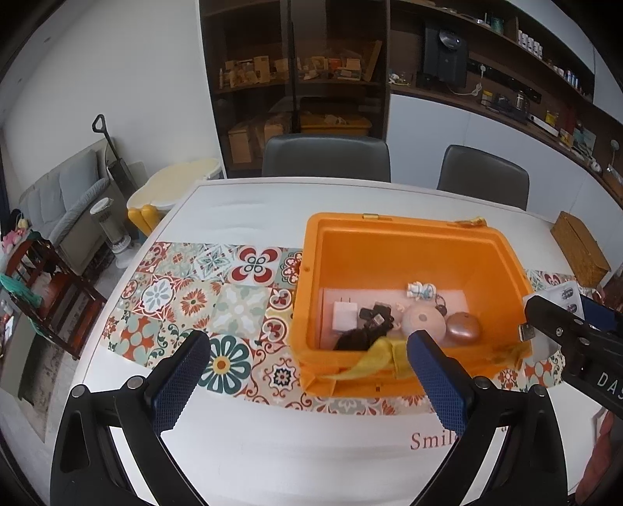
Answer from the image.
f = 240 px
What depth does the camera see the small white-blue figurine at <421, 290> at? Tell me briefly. 34.7 cm or so.
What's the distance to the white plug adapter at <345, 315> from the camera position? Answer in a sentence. Its depth is about 32.5 cm.
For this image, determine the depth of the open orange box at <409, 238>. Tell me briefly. 29.5 cm, roughly.
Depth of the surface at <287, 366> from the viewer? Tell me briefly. Maybe 31.4 cm.
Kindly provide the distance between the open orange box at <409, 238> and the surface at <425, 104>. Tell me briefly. 88.5 cm or so.
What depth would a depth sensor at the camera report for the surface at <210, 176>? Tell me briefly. Roughly 129.5 cm.
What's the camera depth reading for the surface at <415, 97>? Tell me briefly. Looks like 75.6 cm.
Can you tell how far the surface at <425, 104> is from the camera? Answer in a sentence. The surface at <425, 104> sits about 76.9 cm away.
